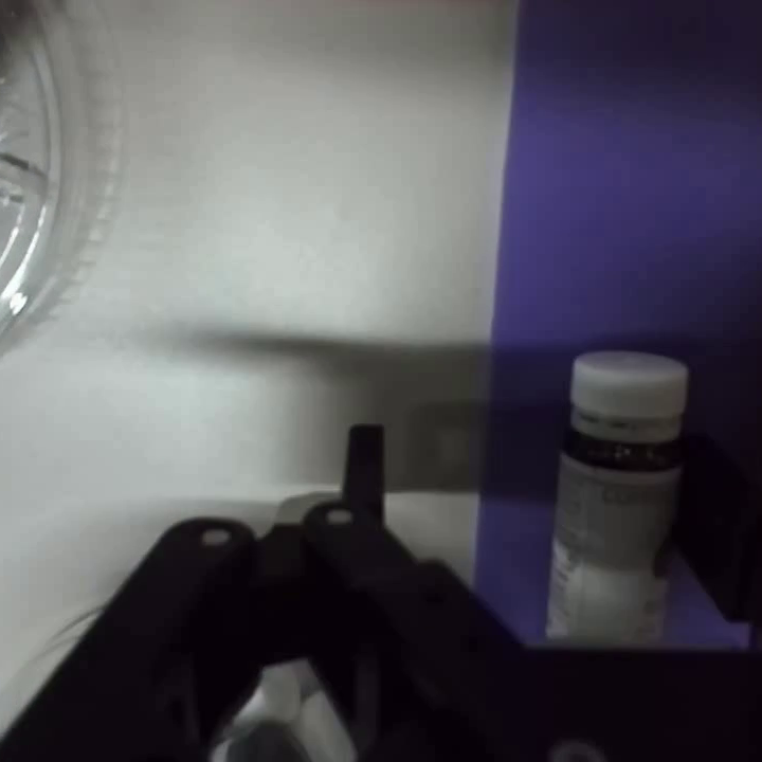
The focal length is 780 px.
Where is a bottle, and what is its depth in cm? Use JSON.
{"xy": [621, 442], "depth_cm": 15.1}
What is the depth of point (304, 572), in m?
0.12
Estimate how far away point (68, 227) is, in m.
0.16
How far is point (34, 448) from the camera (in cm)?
17.7
